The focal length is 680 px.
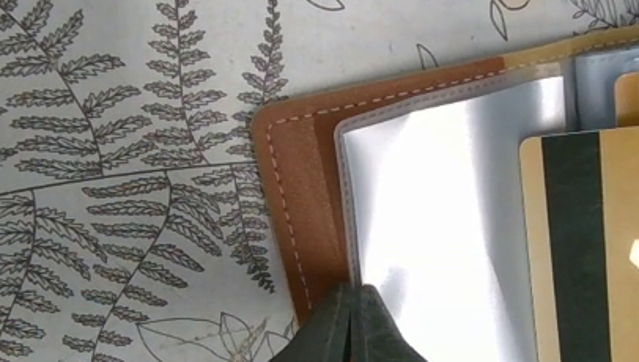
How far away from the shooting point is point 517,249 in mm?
161

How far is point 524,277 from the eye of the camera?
0.16 m

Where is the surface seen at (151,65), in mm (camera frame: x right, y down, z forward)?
(-32, -23, 136)

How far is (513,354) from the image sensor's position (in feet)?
0.54

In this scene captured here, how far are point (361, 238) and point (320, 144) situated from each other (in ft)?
0.08

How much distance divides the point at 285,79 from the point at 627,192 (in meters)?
0.08

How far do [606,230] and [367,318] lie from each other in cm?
6.9

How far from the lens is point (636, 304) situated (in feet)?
0.51

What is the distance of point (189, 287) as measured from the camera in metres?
0.14

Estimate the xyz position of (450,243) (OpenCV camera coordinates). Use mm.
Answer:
(31, 15, 156)

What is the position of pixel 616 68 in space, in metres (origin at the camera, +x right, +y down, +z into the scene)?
(0.069, -0.026, 0.153)

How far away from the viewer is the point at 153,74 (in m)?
0.14

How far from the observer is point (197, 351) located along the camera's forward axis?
0.478 ft

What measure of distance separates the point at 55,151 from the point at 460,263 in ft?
0.30

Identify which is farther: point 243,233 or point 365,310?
point 243,233

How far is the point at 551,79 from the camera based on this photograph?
6.19 inches

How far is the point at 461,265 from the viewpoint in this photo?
0.518 feet

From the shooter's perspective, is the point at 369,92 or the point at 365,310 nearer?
the point at 365,310

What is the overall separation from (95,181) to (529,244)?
9.8 centimetres

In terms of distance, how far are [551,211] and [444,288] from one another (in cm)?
3.1
